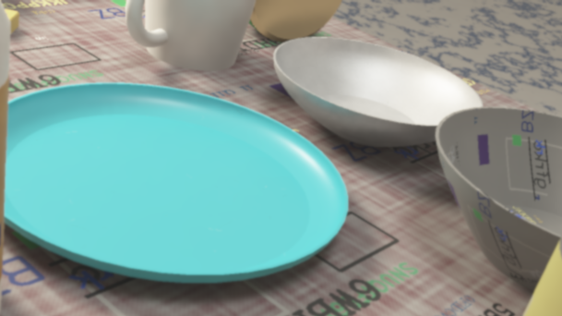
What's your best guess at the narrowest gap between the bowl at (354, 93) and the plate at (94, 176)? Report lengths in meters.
0.019
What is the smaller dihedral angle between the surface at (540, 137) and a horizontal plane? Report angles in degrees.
56
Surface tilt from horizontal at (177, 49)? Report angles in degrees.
82
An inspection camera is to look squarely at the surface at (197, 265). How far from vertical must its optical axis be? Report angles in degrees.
0
